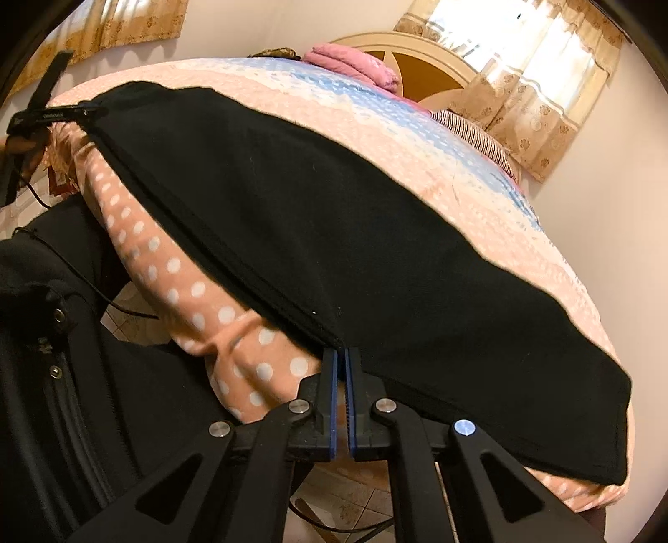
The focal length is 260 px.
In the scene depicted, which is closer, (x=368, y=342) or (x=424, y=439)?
(x=424, y=439)

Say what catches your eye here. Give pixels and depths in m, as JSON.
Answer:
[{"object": "pants", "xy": [334, 209], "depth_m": 0.182}]

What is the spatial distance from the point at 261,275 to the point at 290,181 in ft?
0.286

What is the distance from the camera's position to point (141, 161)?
164mm

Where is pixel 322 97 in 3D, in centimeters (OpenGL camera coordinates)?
(-3.4, 46.9, -51.1)

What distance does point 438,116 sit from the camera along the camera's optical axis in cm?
115.9

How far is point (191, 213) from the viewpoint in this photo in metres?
0.152

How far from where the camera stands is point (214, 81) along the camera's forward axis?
399 millimetres

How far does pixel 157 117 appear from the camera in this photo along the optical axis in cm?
19.8

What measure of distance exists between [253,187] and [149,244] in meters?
0.086

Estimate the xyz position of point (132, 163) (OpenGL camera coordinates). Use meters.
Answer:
(-0.189, 0.115, -0.161)

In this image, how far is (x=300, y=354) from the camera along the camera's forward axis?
0.131 metres

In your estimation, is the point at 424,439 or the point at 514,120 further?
the point at 514,120

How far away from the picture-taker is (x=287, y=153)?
0.668 ft

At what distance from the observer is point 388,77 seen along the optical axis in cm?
114.7

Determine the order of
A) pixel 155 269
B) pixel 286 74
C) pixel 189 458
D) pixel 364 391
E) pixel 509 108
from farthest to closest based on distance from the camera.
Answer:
pixel 509 108 > pixel 286 74 > pixel 155 269 > pixel 364 391 > pixel 189 458

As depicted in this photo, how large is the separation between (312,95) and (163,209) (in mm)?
549

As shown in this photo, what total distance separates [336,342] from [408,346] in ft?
0.143
